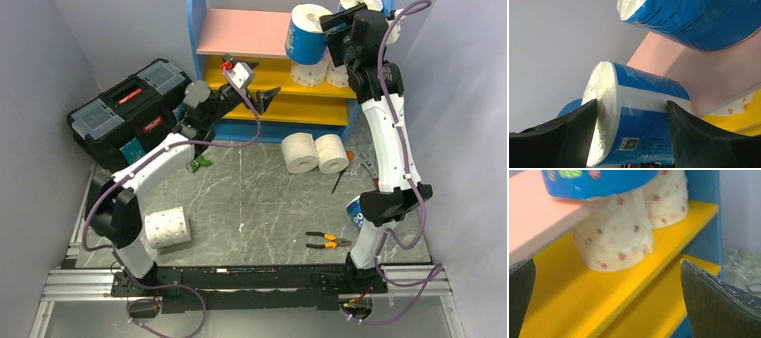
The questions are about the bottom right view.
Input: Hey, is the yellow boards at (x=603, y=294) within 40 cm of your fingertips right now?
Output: Yes
